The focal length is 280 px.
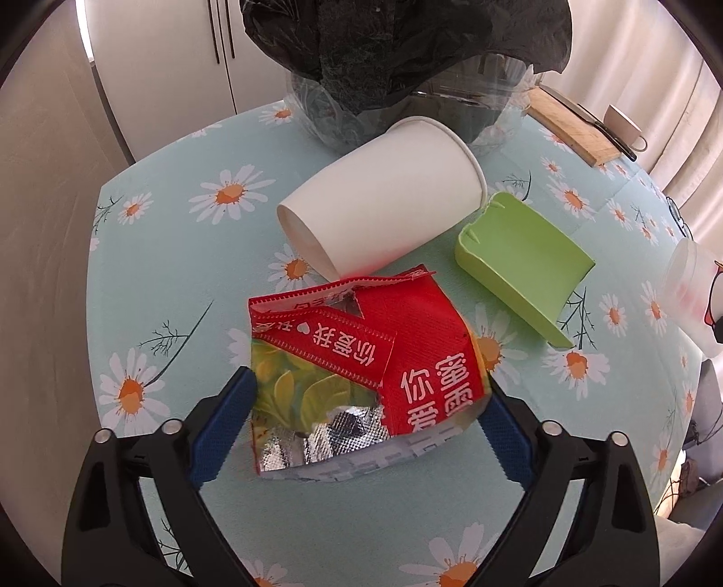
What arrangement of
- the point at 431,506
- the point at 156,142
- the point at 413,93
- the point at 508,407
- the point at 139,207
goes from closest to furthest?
the point at 508,407, the point at 431,506, the point at 413,93, the point at 139,207, the point at 156,142

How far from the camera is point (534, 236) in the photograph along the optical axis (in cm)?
14.5

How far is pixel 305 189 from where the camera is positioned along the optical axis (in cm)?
11.7

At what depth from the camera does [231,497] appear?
0.10 metres

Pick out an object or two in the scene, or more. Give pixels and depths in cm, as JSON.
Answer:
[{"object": "paper cup", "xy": [385, 197], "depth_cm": 11.4}]

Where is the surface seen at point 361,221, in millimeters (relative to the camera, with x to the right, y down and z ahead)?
(0, -30, 112)

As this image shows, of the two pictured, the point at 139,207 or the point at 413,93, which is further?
the point at 139,207

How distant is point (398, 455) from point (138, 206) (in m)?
0.27

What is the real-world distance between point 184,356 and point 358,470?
0.11 meters

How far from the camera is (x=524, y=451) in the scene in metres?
0.06

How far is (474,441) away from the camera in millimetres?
119

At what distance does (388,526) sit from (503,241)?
0.16 meters

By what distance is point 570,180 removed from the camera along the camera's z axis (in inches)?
9.34

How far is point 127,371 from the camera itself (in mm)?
119

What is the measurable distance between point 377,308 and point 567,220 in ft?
0.70

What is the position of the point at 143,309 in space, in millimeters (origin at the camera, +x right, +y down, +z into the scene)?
(-139, 10, 139)

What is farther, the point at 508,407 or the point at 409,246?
the point at 409,246

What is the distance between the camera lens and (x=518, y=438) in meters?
0.07
